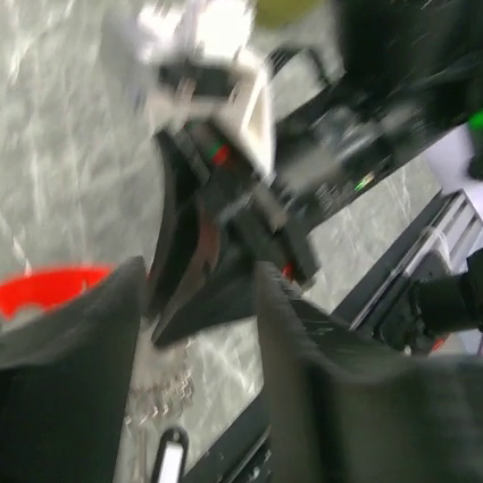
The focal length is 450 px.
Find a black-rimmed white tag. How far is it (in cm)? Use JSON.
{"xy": [168, 468], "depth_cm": 29.0}
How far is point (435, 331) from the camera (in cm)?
49.6
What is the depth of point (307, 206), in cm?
20.7
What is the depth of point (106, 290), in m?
0.111
